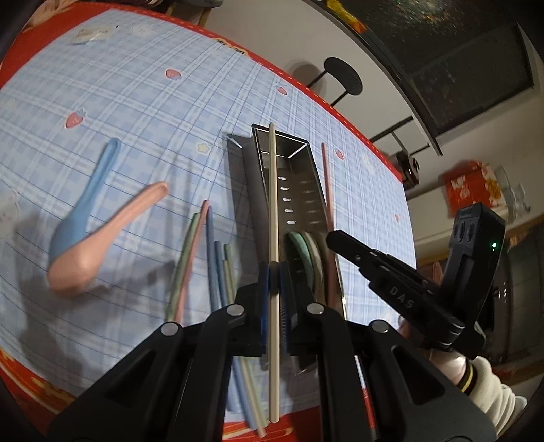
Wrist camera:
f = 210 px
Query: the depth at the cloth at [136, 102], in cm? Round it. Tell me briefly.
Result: Around 19 centimeters.
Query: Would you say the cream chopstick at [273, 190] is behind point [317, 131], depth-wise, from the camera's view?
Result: no
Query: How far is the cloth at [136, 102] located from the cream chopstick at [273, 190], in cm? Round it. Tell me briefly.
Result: That's roughly 21 centimeters.
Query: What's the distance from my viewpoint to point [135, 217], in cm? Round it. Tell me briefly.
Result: Approximately 16 centimeters.
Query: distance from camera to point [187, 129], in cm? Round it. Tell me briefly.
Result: Depth: 23 centimeters.
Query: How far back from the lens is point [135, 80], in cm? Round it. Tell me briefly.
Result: It's roughly 19 centimeters from the lens.
